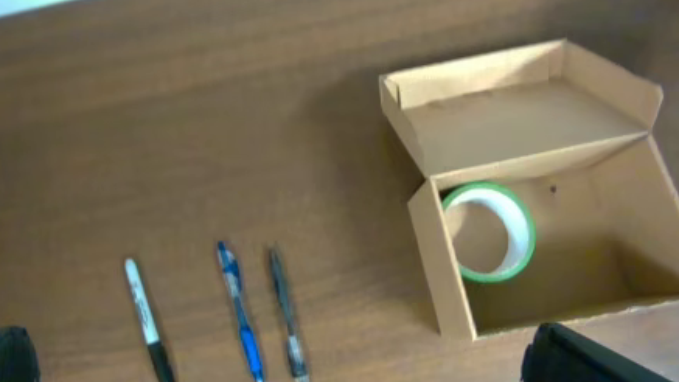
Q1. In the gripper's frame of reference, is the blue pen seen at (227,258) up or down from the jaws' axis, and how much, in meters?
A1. The TCP, moving up or down in gripper coordinates to center on the blue pen seen at (227,258), needs to go 0.229 meters down.

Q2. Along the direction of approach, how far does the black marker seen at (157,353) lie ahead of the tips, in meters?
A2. 0.290 meters ahead.

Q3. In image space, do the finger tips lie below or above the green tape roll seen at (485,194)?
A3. In the photo, the finger tips are below the green tape roll seen at (485,194).

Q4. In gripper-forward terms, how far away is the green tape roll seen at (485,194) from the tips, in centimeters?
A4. Approx. 34.8 centimeters.

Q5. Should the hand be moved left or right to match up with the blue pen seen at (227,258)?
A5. Left, judging by the image.

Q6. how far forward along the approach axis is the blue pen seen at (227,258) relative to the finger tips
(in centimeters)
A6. The blue pen seen at (227,258) is 34.9 centimeters ahead.

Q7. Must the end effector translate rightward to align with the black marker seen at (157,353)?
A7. no

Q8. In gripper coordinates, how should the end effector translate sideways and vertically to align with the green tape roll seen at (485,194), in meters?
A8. The in-plane displacement from the gripper axis to the green tape roll seen at (485,194) amounts to 0.184 meters to the right and 0.155 meters down.

